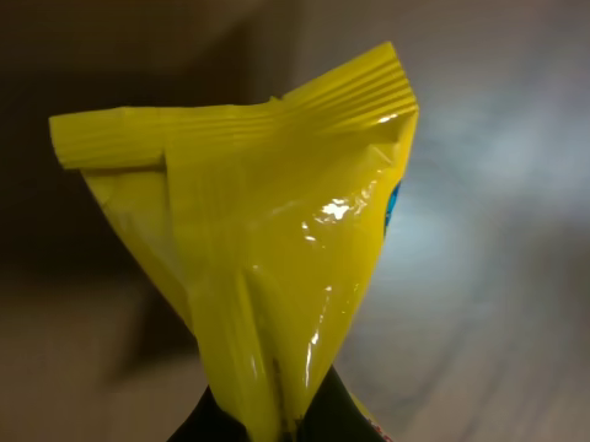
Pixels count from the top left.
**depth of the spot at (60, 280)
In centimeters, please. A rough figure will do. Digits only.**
12

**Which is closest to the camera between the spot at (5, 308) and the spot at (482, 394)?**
spot at (5, 308)

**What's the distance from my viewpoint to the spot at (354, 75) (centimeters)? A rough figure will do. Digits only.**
8

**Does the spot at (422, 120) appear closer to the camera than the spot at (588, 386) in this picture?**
Yep.

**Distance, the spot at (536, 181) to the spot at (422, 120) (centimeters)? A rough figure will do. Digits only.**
4

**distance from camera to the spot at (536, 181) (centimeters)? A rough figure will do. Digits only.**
13

